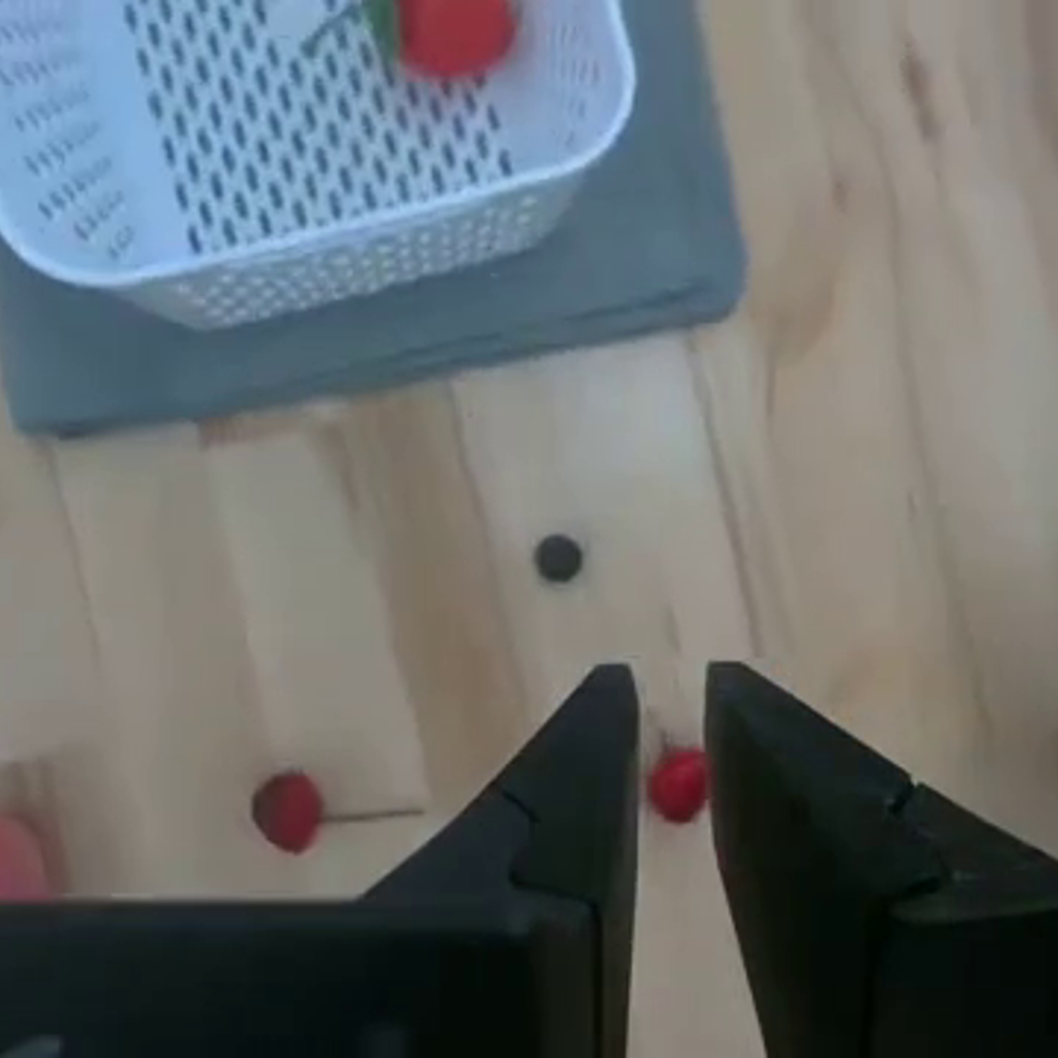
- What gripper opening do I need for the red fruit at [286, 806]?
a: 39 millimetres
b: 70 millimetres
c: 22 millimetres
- c
